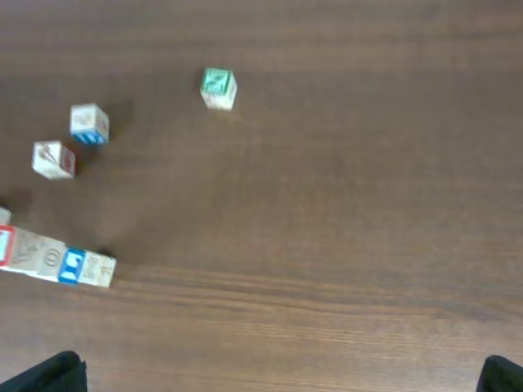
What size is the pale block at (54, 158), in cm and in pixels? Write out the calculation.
Real size ≈ 4.1 cm
Edge pixels: (54, 141), (54, 179)
Size in pixels = 179 - 141 = 38 px
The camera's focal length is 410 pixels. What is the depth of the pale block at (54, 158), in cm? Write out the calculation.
Depth = focal length × real size / size in pixels = 410 × 4.1 / 38 = 44.2 cm
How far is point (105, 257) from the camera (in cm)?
41.4
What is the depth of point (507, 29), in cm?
46.1
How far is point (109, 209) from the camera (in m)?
0.453
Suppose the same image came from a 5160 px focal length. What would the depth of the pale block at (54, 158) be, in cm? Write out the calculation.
Depth = focal length × real size / size in pixels = 5160 × 4.1 / 38 = 556.7 cm
